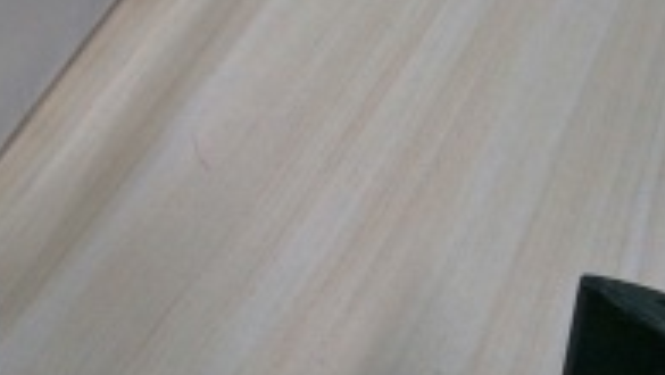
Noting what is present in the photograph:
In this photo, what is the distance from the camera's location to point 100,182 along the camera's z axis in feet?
0.521

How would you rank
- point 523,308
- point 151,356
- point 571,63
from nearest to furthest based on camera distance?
point 151,356
point 523,308
point 571,63

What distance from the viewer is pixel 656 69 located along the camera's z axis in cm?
20.6

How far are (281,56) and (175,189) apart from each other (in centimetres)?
4.8

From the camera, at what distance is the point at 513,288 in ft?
0.530

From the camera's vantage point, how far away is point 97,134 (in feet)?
0.546

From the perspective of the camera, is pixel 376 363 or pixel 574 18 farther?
pixel 574 18

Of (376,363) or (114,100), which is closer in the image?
(376,363)

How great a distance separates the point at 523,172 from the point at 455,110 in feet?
0.072

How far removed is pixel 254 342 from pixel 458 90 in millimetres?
85

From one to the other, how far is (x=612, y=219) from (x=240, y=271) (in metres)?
0.084

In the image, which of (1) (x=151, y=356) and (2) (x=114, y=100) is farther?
(2) (x=114, y=100)

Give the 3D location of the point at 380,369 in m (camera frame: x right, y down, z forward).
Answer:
(0.009, 0.036, 0.145)

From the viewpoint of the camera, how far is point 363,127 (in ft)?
0.590

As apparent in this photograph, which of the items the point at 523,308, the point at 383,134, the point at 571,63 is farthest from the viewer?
the point at 571,63

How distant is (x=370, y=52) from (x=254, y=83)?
0.104 ft

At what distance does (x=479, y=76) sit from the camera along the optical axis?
195 millimetres

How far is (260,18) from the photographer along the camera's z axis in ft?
0.641

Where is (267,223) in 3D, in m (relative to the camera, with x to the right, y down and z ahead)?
(-0.014, 0.008, 0.160)

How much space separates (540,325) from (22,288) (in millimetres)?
106

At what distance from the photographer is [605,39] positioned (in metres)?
0.210

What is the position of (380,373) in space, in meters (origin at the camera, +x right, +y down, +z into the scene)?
(0.009, 0.036, 0.145)

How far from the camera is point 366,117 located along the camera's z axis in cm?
18.2
